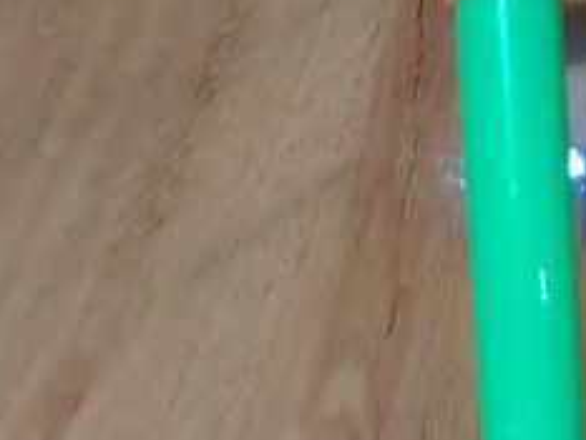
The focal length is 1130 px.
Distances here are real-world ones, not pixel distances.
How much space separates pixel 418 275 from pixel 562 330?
15.3 centimetres

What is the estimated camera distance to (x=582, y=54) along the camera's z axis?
1.135 feet

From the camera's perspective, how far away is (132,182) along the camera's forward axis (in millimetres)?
360

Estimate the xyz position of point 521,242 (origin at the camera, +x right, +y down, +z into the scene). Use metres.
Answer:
(0.034, 0.003, 0.168)

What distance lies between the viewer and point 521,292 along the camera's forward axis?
0.168m

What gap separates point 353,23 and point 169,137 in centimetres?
7.0

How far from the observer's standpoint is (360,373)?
12.18 inches

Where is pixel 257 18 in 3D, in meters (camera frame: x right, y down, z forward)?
(-0.011, -0.066, 0.382)

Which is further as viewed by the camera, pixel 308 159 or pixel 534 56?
pixel 308 159

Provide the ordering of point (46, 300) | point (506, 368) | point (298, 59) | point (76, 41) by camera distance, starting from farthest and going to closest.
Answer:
1. point (76, 41)
2. point (298, 59)
3. point (46, 300)
4. point (506, 368)

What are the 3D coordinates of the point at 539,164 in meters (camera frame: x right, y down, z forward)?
(0.037, -0.008, 0.170)

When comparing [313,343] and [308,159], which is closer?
[313,343]

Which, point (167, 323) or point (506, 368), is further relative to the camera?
point (167, 323)

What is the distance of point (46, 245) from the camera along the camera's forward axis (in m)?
0.355

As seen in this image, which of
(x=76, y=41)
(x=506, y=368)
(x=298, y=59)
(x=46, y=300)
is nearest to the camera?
(x=506, y=368)

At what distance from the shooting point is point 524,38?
0.172m

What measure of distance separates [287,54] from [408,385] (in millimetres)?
124

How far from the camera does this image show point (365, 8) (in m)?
0.374

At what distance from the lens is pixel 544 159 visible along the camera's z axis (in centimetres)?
17.0

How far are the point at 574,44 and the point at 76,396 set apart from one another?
18.2 cm

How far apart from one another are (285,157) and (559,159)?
7.30 inches

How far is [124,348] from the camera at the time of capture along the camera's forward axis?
1.085 ft

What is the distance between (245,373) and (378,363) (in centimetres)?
3.8
